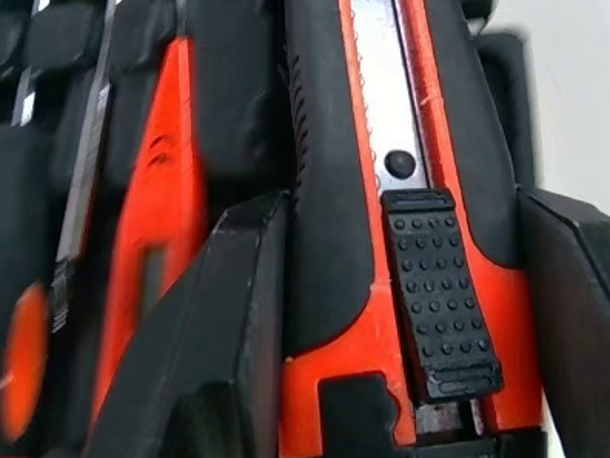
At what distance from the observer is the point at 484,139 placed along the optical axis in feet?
0.331

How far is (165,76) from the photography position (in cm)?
13.9

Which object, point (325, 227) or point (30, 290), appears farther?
point (30, 290)

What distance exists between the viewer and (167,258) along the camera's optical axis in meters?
0.123

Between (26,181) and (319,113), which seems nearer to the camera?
(319,113)

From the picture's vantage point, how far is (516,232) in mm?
94

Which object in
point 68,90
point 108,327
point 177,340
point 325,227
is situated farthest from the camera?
point 68,90

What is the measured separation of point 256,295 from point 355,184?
1.09 inches

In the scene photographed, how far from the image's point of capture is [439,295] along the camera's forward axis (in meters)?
0.087

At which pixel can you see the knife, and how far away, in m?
(382, 101), 0.109 m

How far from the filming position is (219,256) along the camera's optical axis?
80 mm

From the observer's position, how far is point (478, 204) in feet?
0.311

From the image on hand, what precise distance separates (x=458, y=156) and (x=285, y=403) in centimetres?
4.7

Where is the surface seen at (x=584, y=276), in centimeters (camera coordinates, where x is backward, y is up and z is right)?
(-7.1, -0.6, 3.3)

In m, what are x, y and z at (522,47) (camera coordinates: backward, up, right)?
(-0.110, 0.034, 0.041)

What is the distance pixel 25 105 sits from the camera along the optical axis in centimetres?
15.0

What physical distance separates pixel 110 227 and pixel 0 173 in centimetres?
2.9
